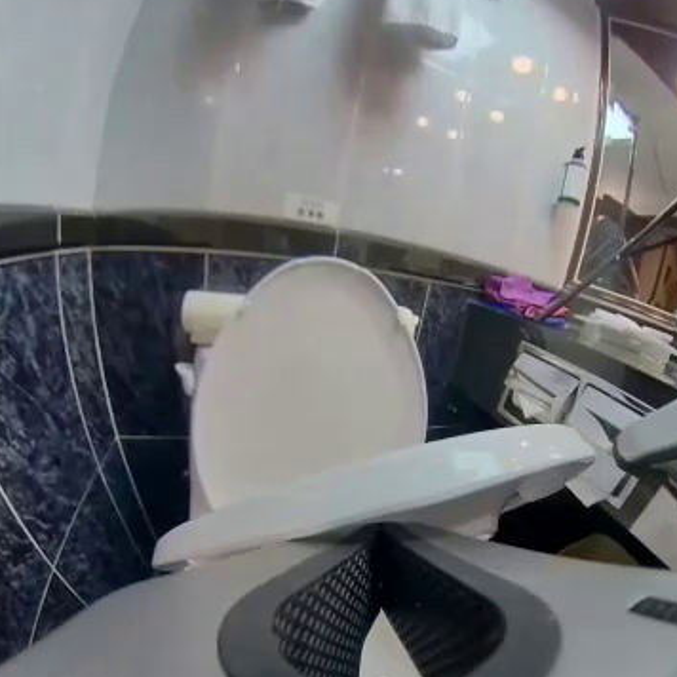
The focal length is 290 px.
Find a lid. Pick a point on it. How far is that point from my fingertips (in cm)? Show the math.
Where the fingertips would meet: at (395, 511), depth ≈ 11.0 cm
Lid: at (312, 383), depth ≈ 40.0 cm
Ahead = object depth - fingertip depth = 40.0 - 11.0 = 29.0 cm
Right of the fingertips ≈ -9.6 cm
Down from the fingertips ≈ -4.8 cm
Distance = √(ahead² + right² + down²) = √(29.0² + (-9.6)² + (-4.8)²) = 30.9 cm
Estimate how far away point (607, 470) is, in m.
0.370
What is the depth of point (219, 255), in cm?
46.1
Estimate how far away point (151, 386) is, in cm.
51.2
